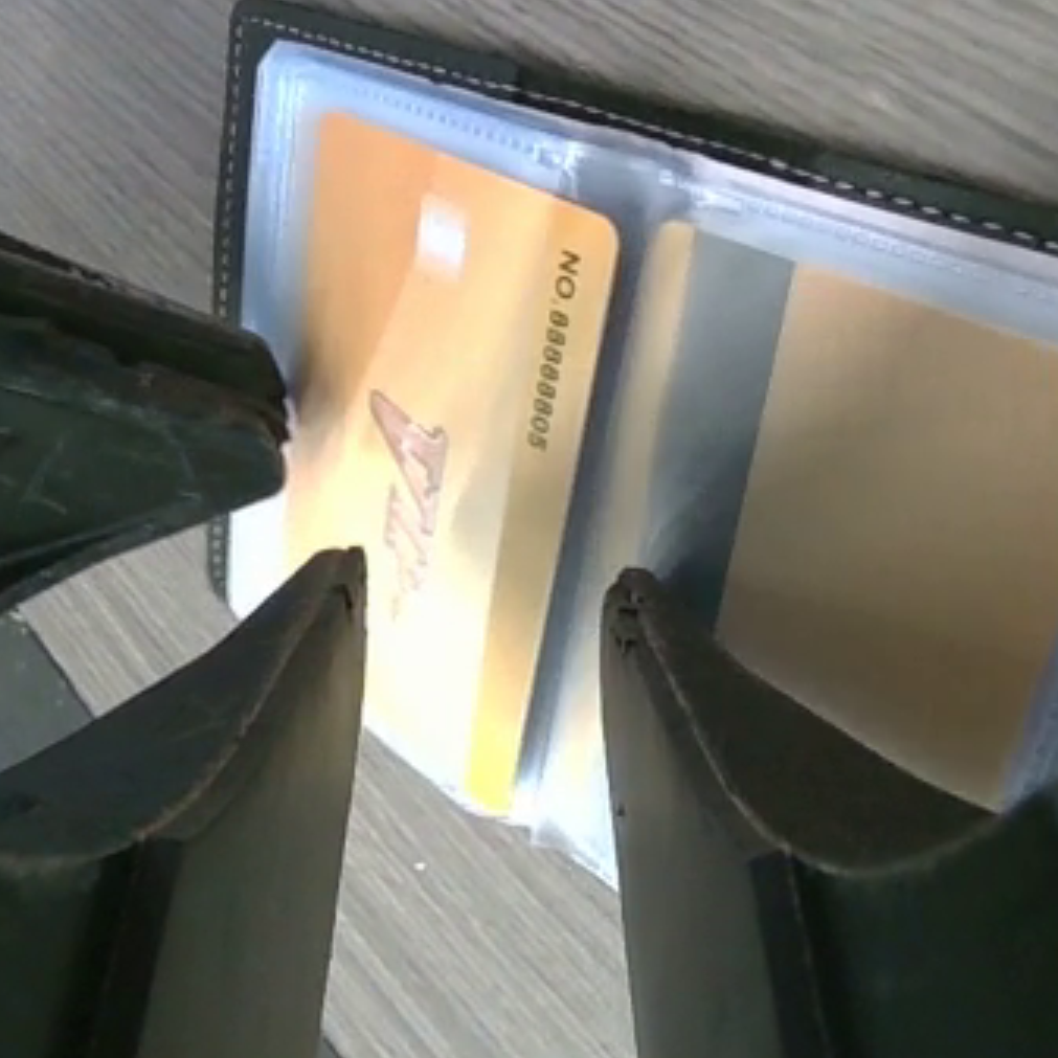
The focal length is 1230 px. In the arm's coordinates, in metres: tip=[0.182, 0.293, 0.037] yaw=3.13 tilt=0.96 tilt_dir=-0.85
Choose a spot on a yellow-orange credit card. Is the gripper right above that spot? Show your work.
Yellow-orange credit card: at (456, 280)
Spot straight below the gripper: (532, 568)
Offset right in the image ≈ -0.011 m
Offset up in the image ≈ 0.035 m
Image right, in the arm's axes = (cos(yaw), sin(yaw)) = (cos(3.13), sin(3.13)) = (-1.000, 0.012)
Image up, in the arm's axes = (-sin(yaw), cos(yaw)) = (-0.012, -1.000)
Move = offset right × image right + offset up × image up = -0.011 × (-1.000, 0.012) + 0.035 × (-0.012, -1.000) = (0.011, -0.035) m
Target = tip + move = (0.182, 0.293) + (0.011, -0.035) = (0.193, 0.258) m
Distance to move = √(0.011² + (-0.035)²) = 0.037 m
Lined up (within 0.02 m)? 0.037 ≥ 0.02, so no
